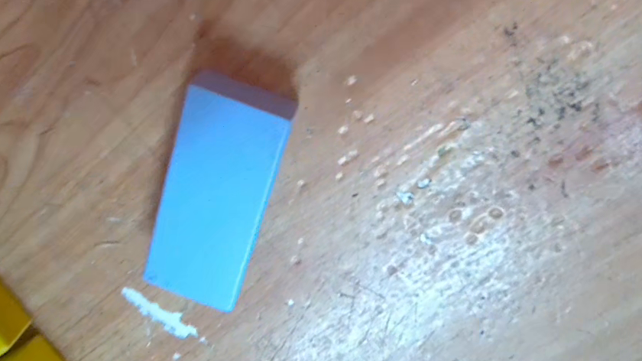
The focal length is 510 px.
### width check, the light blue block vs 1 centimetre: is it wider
yes

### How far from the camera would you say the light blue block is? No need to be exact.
approximately 14 centimetres

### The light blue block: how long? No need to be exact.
approximately 6 centimetres

